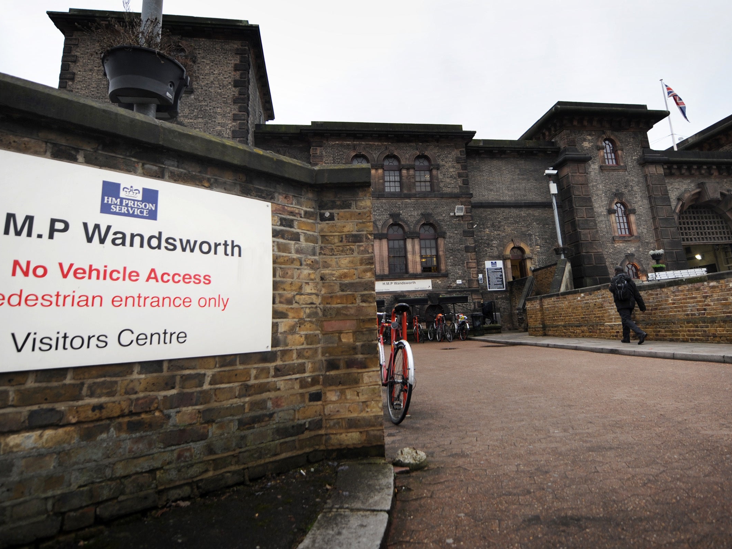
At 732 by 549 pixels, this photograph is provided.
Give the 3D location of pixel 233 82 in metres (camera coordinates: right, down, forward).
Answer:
(-5.19, -7.50, 14.62)

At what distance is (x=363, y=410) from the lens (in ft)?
8.08

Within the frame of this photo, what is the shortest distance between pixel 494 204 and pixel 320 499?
58.2ft

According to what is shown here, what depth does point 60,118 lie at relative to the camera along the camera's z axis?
5.97 ft

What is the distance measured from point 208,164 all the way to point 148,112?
172 cm

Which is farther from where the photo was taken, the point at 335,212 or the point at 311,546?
the point at 335,212

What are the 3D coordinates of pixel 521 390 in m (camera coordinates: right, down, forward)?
(1.92, 1.44, 4.60)

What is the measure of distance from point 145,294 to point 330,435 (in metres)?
1.40

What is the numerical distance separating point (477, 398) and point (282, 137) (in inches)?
600

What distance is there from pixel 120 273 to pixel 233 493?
51.2 inches

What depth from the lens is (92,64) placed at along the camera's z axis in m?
14.3

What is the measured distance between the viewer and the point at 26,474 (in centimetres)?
160

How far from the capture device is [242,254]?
230 cm

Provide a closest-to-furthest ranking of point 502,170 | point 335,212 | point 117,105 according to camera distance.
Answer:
point 335,212 < point 117,105 < point 502,170

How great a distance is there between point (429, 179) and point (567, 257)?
7632 mm

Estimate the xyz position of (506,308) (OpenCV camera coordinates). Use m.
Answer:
(6.31, 1.54, 16.70)

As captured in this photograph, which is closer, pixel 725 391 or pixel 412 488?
pixel 412 488

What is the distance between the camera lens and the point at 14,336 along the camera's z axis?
1631 millimetres

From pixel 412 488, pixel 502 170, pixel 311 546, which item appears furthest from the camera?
pixel 502 170

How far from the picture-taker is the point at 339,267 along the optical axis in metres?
2.57

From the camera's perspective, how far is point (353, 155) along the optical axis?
55.3ft

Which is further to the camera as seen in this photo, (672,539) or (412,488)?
(412,488)

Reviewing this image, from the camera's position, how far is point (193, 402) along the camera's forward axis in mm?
2021
